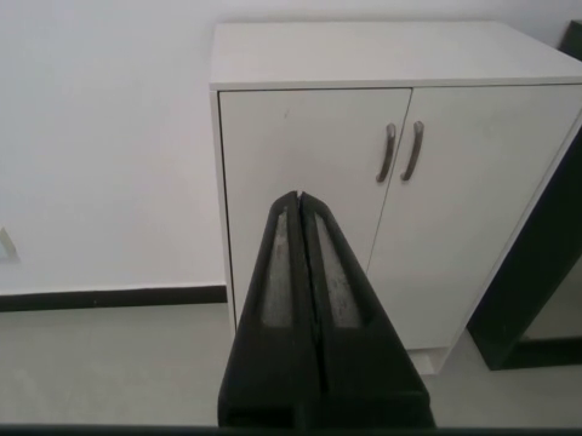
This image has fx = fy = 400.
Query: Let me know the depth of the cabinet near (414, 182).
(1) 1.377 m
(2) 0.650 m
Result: (2) 0.650 m
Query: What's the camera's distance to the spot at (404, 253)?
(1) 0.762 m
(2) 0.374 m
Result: (1) 0.762 m
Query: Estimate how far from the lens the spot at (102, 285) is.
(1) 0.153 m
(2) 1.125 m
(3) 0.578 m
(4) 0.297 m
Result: (2) 1.125 m
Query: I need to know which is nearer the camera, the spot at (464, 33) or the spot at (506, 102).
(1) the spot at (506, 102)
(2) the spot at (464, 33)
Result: (1) the spot at (506, 102)
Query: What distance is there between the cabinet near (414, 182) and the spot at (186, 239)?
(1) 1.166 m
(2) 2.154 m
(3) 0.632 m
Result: (3) 0.632 m
